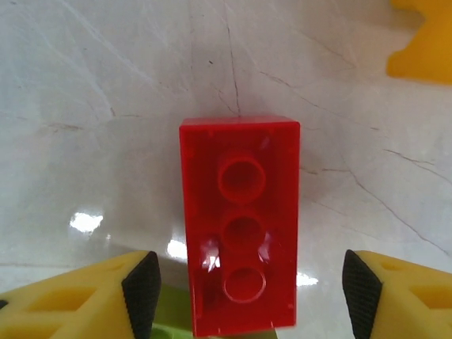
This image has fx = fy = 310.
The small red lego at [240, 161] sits 3 centimetres from the gripper's fingertips.
